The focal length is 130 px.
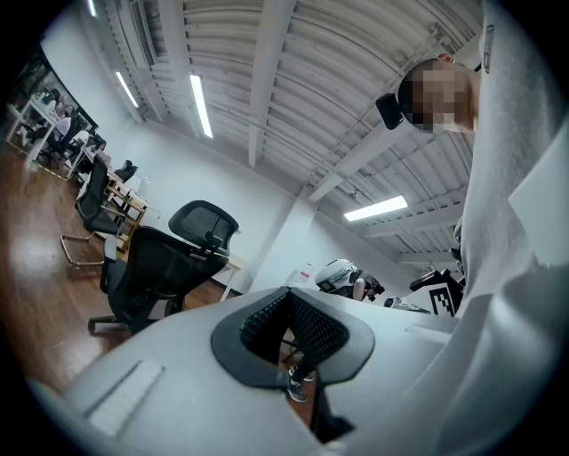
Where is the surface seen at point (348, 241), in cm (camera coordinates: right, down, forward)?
(166.1, 48.0, 340.6)

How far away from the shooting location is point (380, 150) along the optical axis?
124.1 cm

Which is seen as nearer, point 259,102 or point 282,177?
point 259,102

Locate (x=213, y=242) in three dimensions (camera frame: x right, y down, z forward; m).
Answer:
(-0.300, 0.077, 0.509)

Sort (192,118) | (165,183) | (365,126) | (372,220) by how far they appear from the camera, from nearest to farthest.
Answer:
(365,126)
(192,118)
(165,183)
(372,220)

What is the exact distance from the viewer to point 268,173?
3036 mm

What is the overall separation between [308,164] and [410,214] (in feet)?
7.832

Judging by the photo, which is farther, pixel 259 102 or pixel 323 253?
pixel 323 253

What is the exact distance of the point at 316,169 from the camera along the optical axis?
251.8 centimetres

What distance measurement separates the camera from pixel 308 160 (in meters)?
2.451

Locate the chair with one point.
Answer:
[152,272]

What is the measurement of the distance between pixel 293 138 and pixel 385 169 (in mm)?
1607

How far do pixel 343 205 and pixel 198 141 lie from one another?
400.1cm

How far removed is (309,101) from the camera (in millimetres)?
1380

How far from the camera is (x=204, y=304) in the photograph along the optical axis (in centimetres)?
157.9

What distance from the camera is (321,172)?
256.2 cm

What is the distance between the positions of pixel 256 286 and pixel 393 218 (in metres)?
3.334

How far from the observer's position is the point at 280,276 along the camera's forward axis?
2.595 meters
